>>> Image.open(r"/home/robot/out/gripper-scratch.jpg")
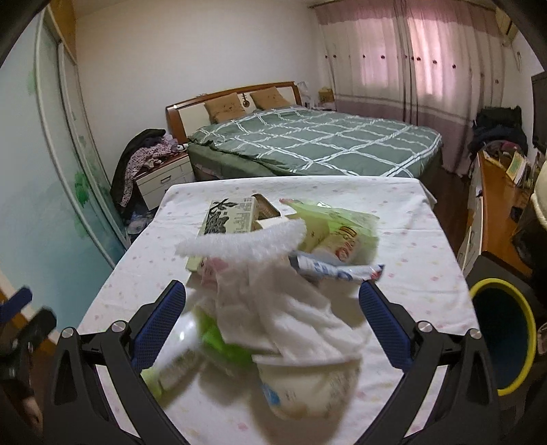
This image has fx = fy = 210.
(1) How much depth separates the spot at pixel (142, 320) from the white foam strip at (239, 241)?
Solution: 13 centimeters
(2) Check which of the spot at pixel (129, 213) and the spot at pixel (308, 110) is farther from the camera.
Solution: the spot at pixel (308, 110)
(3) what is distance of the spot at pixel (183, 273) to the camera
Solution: 30 centimeters
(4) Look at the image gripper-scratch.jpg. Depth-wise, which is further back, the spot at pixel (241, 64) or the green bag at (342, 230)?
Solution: the spot at pixel (241, 64)
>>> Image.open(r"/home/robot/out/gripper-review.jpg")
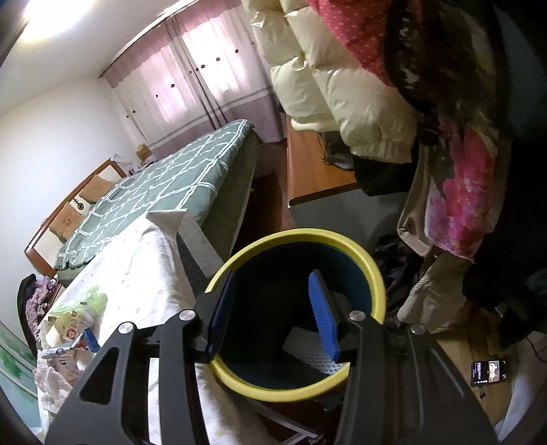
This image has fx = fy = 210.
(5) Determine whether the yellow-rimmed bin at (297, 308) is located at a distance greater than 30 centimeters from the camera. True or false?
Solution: true
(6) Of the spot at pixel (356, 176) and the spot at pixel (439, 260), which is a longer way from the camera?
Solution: the spot at pixel (356, 176)
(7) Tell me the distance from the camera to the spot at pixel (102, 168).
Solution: 221 centimeters
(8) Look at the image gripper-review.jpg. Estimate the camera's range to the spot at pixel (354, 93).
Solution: 18 centimeters
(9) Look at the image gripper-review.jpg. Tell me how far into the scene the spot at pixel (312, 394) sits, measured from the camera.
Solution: 14 centimeters
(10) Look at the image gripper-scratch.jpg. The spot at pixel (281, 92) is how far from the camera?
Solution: 256 centimeters
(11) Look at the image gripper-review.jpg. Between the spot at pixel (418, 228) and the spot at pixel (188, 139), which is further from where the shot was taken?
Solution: the spot at pixel (188, 139)
